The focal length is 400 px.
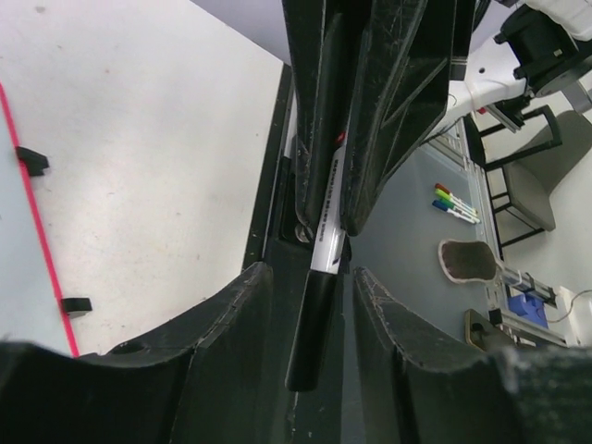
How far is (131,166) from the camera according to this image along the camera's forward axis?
0.483m

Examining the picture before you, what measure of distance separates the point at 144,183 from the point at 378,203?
1.328 feet

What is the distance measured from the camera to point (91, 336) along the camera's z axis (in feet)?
1.280

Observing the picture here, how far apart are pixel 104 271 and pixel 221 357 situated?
38.3 cm

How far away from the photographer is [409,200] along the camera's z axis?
0.782 m

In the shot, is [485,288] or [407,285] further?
[485,288]

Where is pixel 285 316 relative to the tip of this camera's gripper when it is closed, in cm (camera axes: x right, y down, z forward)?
(-1.8, 10.2, 36.4)

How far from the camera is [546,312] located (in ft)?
2.991

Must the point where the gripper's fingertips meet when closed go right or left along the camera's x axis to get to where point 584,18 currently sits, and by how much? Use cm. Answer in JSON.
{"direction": "right", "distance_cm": 25.2}

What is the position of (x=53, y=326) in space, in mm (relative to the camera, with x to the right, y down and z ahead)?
(-205, 88, 350)

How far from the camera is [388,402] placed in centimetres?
6.0

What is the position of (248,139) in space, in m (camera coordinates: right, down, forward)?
(-0.070, -0.124, 0.606)

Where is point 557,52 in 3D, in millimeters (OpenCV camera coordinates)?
(276, -179, 402)

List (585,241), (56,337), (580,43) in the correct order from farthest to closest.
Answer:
(585,241)
(580,43)
(56,337)

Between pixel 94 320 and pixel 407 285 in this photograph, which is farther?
pixel 407 285

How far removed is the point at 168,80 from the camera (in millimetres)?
565

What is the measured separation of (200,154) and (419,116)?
423 millimetres

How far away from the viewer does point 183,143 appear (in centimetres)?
53.7

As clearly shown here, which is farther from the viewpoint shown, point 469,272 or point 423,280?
point 469,272

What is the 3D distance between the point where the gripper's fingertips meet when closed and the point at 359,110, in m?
0.060

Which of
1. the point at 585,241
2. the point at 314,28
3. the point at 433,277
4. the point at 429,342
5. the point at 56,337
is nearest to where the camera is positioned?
the point at 429,342

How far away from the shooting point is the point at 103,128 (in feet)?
1.587

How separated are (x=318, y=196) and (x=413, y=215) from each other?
66.4 cm

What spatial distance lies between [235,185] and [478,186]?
0.693 m

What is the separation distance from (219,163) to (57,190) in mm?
198

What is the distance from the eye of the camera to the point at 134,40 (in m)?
0.561

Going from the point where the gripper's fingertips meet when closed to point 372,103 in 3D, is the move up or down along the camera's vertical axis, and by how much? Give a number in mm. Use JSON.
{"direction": "up", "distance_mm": 57}
